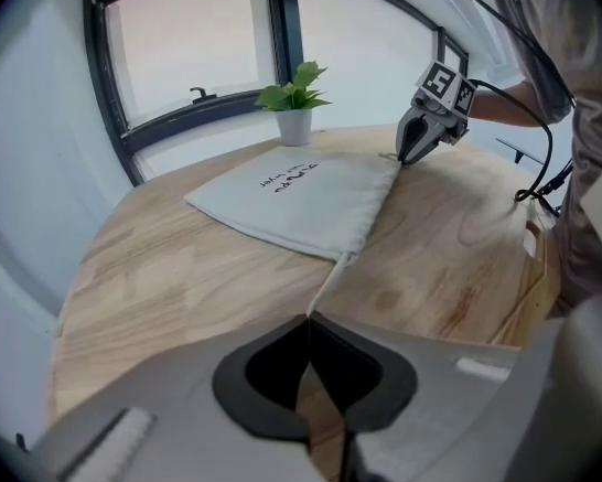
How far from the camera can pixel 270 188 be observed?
0.245 meters

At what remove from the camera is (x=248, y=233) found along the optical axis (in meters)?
0.183

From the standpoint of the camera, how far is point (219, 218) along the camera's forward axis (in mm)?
208

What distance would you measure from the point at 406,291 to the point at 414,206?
0.132m

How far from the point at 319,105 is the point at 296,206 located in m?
0.330

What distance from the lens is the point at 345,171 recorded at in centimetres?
26.6

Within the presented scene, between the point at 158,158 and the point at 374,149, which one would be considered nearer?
the point at 374,149

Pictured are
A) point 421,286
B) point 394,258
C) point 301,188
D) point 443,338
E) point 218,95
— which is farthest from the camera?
point 218,95

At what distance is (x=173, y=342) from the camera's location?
10.4 cm

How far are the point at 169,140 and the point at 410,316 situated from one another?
1.011 meters

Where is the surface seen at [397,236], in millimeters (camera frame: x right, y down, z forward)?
(101, -4, 160)

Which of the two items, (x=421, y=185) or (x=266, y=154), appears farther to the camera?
(x=266, y=154)

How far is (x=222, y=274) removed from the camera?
5.87 inches

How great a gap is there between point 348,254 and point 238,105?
0.895m

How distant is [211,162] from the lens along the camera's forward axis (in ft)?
1.387

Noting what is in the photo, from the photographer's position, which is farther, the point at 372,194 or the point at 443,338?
the point at 372,194

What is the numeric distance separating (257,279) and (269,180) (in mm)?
183

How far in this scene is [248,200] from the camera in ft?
0.750

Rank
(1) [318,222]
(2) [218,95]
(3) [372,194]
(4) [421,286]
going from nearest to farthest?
(4) [421,286] → (1) [318,222] → (3) [372,194] → (2) [218,95]

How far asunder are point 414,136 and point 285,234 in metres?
0.338

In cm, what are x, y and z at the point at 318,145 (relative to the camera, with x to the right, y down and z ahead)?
(4.7, -26.6, 41.8)

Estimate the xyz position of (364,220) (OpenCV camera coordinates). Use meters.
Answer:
(0.070, -0.023, 0.175)

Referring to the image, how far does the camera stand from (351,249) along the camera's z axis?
151mm
